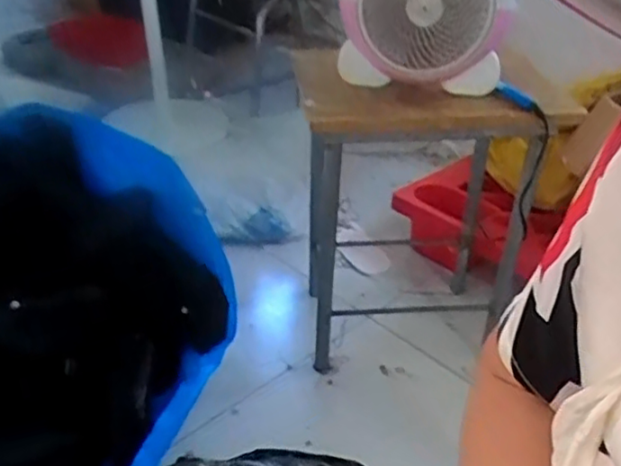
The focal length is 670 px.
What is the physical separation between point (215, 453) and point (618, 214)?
2.979 feet

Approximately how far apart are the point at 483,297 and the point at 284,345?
466 millimetres

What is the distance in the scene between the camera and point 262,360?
125.3 cm

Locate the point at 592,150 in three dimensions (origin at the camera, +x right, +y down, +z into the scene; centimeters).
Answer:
(56.5, -16.5, 133.4)

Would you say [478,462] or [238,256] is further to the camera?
[238,256]

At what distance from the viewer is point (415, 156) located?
80.10 inches

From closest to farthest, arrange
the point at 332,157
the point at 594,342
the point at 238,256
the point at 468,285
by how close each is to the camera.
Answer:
the point at 594,342
the point at 332,157
the point at 468,285
the point at 238,256

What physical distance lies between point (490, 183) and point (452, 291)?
0.843 ft

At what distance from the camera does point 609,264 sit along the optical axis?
0.273 m

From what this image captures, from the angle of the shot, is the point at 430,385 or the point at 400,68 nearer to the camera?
the point at 400,68

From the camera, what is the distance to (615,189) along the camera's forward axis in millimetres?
271

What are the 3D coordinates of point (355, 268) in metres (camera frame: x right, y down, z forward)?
(0.099, 0.077, 1.452)

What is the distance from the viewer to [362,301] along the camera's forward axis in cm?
144.0

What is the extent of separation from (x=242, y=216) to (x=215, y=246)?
29.17 inches

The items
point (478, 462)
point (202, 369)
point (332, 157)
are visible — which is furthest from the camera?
point (332, 157)

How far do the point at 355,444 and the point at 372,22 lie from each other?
0.690 meters

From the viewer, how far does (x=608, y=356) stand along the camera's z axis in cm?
28.1

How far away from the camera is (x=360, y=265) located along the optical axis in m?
1.443

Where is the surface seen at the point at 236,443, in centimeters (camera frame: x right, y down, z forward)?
(-12.0, 34.1, 107.6)

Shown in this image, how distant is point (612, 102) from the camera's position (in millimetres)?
1292

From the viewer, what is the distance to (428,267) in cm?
147.6

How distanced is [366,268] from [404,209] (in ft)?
0.538

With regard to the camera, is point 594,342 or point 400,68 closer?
point 594,342
